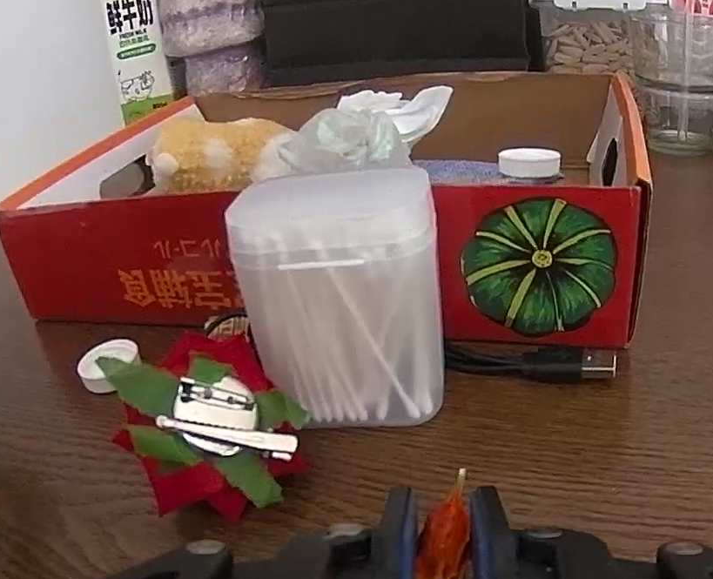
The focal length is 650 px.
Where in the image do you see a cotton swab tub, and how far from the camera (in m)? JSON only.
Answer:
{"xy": [346, 287], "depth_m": 0.200}

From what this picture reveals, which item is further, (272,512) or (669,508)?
(272,512)

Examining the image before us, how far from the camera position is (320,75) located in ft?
2.00

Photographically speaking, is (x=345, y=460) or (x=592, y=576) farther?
(x=345, y=460)

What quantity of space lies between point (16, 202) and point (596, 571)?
1.174 ft

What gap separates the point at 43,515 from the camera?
213 millimetres

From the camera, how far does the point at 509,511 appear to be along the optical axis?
0.19 metres

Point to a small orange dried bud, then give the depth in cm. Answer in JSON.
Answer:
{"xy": [443, 540], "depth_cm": 12.3}

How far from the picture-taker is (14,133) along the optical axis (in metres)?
0.97

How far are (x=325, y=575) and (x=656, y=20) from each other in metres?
0.53

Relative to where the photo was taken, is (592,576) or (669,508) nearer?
(592,576)

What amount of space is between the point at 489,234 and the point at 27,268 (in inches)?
9.97

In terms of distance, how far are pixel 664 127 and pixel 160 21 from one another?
0.52m

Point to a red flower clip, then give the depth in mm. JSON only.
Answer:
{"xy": [211, 427], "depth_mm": 198}

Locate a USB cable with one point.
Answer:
(546, 366)

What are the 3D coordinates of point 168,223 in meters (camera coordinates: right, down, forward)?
(-0.085, -0.030, 0.282)

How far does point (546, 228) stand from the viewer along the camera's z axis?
0.23 meters

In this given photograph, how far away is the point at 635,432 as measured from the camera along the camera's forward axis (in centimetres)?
20.6

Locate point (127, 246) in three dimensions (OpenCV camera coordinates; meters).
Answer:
(-0.110, -0.022, 0.297)

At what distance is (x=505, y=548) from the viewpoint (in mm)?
96

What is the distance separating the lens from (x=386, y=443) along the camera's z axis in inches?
8.77
